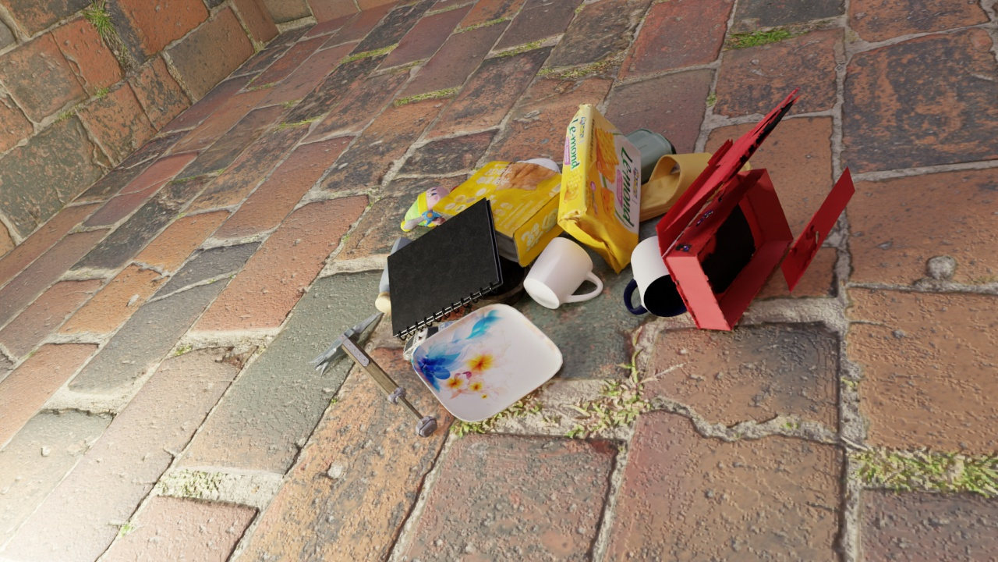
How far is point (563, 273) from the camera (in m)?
1.091
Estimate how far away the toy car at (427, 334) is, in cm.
114.3
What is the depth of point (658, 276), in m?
1.009
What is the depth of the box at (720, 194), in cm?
93.7
